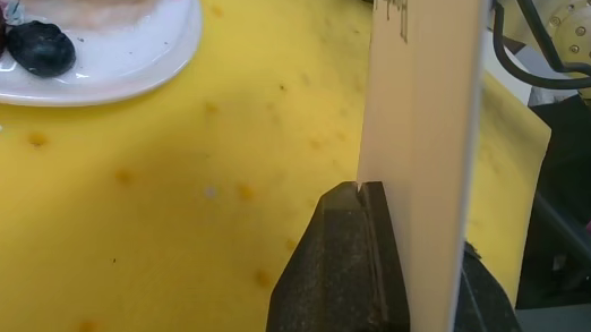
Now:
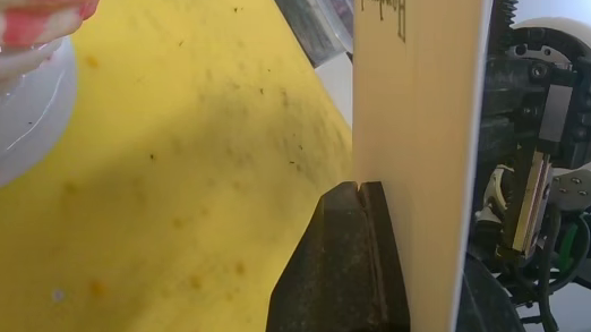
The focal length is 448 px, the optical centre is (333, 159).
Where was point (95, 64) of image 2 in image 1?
[219, 10]
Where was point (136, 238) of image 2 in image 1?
[275, 152]
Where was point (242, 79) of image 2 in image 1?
[361, 27]
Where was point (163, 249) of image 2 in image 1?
[303, 165]
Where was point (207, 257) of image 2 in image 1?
[349, 177]
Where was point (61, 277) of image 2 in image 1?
[210, 177]
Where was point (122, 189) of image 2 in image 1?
[257, 111]
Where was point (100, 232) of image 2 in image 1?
[240, 144]
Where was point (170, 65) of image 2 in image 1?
[288, 13]
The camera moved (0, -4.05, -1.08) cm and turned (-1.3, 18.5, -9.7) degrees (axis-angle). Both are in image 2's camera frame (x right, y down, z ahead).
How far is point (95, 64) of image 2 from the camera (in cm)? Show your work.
In image 1: (219, 10)
Lens distortion: small
Without the rotation = (219, 10) rotated by (1.3, -18.5, 9.7) degrees = (78, -57)
Disparity in y = -57 - 64 = -121 px
Pixels from centre = -57 - 159 = -216 px
Depth = (focal length * move down - pixels from centre * move ahead) / disparity = (448 * (-4.05) - (-216) * (-1.08)) / (-121) = (-1814.4 - 233.28) / (-121) = -2047.68 / (-121) = 16.9 cm
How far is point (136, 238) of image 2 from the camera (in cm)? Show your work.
In image 1: (275, 152)
Lens distortion: small
Without the rotation = (275, 152) rotated by (1.3, -18.5, 9.7) degrees = (120, 117)
Disparity in y = 117 - 238 = -121 px
Pixels from centre = 117 - 159 = -42 px
Depth = (focal length * move down - pixels from centre * move ahead) / disparity = (448 * (-4.05) - (-42) * (-1.08)) / (-121) = (-1814.4 - 45.36) / (-121) = -1859.76 / (-121) = 15.4 cm
